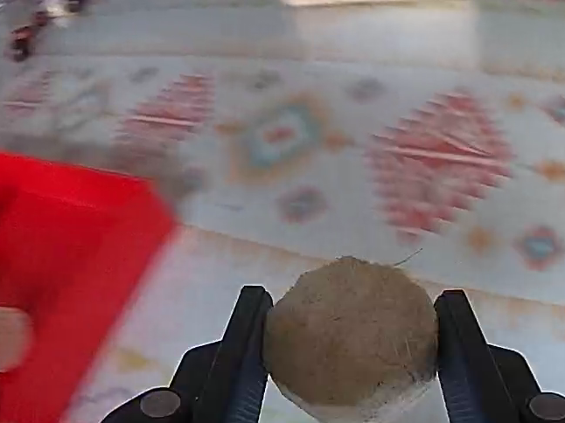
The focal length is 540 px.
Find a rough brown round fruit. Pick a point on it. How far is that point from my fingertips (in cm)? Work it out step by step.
Where the fingertips would meet: at (352, 311), depth ≈ 12.9 cm
Rough brown round fruit: at (352, 338), depth ≈ 10.3 cm
Forward = object depth - fingertip depth = 10.3 - 12.9 = -2.6 cm
Right of the fingertips ≈ 0.0 cm
Down from the fingertips ≈ -0.2 cm
Total distance = sqrt(forward^2 + right^2 + down^2) = sqrt((-2.6)^2 + 0.0^2 + (-0.2)^2) = 2.6 cm
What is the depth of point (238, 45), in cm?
39.0
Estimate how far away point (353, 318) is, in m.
0.104
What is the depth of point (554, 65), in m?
0.300
